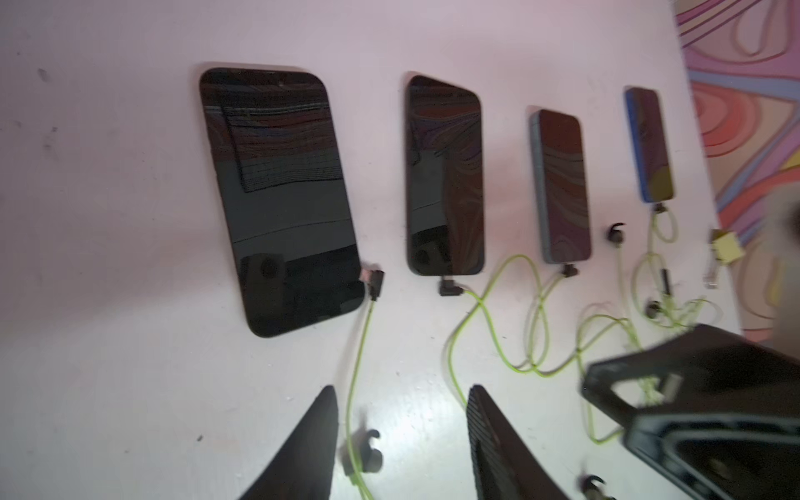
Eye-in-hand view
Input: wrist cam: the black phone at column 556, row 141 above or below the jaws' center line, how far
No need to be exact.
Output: Up 5 cm.
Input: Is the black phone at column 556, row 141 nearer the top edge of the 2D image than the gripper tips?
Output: Yes.
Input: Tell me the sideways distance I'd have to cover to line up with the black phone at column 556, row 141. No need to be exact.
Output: Right 16 cm.
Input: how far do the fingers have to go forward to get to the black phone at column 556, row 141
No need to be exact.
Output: ~24 cm.
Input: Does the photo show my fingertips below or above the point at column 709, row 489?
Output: Above.
